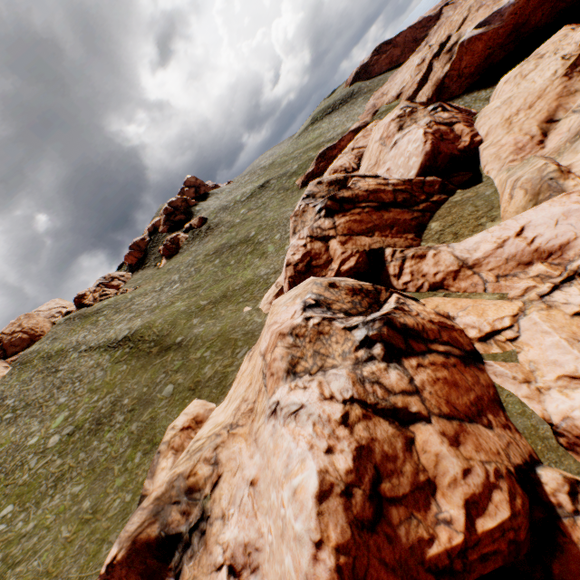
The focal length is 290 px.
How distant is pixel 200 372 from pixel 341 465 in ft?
64.1

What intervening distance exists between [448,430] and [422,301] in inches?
404

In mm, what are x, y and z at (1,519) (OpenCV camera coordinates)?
(-22737, 18097, 22844)

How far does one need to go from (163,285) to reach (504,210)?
4768 centimetres

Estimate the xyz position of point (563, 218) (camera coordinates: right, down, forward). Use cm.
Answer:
(1413, -368, 1499)

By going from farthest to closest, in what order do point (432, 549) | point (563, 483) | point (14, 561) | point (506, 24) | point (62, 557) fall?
point (506, 24)
point (14, 561)
point (62, 557)
point (563, 483)
point (432, 549)

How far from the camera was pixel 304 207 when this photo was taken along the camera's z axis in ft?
90.2

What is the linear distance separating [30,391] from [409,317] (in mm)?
47533

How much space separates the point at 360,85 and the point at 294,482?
90.8 meters

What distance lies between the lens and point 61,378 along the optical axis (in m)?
37.1

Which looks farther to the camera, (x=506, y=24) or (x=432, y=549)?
(x=506, y=24)

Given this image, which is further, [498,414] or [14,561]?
[14,561]

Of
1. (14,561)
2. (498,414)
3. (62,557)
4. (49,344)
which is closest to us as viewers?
(498,414)

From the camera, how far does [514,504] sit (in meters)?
8.57

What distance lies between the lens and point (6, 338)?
51.6 meters

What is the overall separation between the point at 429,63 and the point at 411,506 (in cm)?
6097

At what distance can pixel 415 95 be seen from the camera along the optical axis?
157 ft

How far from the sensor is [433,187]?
25688 millimetres

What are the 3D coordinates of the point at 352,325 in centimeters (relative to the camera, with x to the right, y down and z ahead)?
(284, 164, 1326)

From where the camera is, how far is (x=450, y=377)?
472 inches

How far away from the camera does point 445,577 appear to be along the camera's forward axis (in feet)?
25.9

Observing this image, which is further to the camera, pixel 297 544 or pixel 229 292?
pixel 229 292

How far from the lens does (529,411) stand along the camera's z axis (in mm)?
11734
